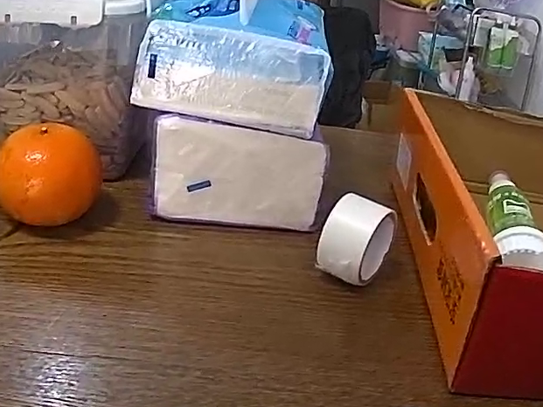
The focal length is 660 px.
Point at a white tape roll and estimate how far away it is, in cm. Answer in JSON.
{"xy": [357, 234], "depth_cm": 31.7}
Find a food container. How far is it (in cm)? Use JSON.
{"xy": [56, 52], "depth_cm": 37.9}
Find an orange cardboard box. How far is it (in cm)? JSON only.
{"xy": [518, 328], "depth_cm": 24.3}
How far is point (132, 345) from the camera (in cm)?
29.2
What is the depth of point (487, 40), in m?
1.712
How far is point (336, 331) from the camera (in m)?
0.308
